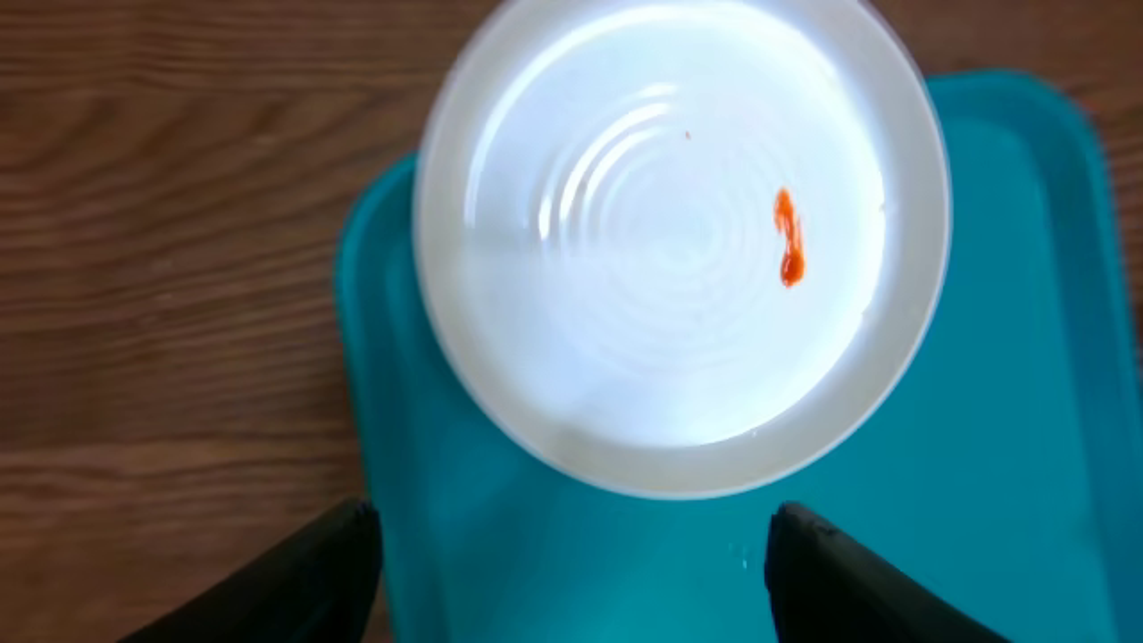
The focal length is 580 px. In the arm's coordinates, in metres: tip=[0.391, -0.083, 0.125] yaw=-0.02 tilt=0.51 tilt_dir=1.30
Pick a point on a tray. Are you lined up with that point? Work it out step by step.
Tray: at (983, 483)
Where the gripper would land: (526, 433)
Offset right in the picture ≈ 0.194 m
Offset up in the picture ≈ -0.026 m
Picture right, in the arm's axes = (cos(yaw), sin(yaw)) = (cos(-0.02), sin(-0.02)) = (1.000, -0.020)
Picture up, in the arm's axes = (-sin(yaw), cos(yaw)) = (0.020, 1.000)
Move = offset right * picture right + offset up * picture up = 0.194 * (1.000, -0.020) + (-0.026) * (0.020, 1.000) = (0.193, -0.030) m
Target = tip + move = (0.391, -0.083) + (0.193, -0.030) = (0.584, -0.113) m
Length of the move = sqrt(0.193^2 + (-0.030)^2) = 0.195 m
Lined up (within 0.02 m)? 0.195 >= 0.02, so no
